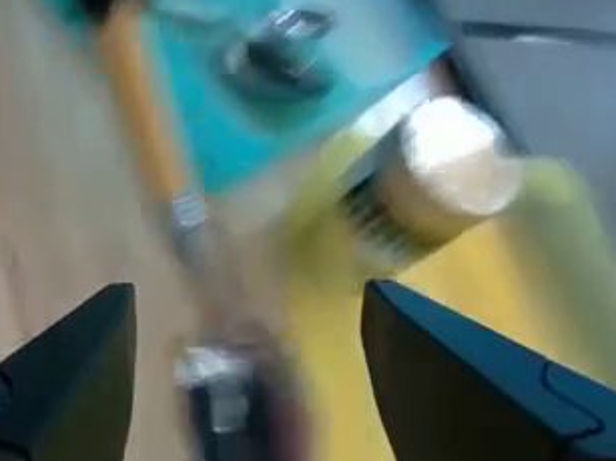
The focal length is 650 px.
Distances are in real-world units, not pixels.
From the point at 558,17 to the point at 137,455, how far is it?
2.502 metres

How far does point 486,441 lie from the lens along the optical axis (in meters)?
0.081

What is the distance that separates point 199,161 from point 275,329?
0.101m

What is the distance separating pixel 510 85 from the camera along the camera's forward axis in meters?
2.158

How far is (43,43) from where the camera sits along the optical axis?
0.349 m

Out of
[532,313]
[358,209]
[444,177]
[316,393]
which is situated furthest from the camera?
[532,313]

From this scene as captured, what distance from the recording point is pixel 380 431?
349mm

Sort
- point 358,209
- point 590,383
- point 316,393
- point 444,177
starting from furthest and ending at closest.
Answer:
point 316,393, point 358,209, point 444,177, point 590,383

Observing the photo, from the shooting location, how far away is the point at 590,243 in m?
0.421

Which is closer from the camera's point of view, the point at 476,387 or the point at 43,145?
the point at 476,387

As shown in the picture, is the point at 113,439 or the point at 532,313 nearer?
the point at 113,439

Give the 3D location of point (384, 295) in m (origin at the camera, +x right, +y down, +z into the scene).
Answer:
(0.012, 0.011, 0.110)

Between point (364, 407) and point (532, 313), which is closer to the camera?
point (364, 407)

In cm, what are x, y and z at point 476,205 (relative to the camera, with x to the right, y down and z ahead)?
(6.9, -1.1, 28.8)

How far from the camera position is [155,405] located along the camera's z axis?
0.967 ft

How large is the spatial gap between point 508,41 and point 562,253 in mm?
2012

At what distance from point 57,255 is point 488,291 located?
0.890 feet

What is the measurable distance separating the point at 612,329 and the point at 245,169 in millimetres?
237

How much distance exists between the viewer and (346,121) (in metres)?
0.440

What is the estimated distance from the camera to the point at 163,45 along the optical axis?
0.391m

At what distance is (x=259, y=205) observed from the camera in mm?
377

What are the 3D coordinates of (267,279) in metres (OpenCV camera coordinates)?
(-0.023, 0.026, 0.356)

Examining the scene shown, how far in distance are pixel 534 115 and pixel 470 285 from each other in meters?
1.853
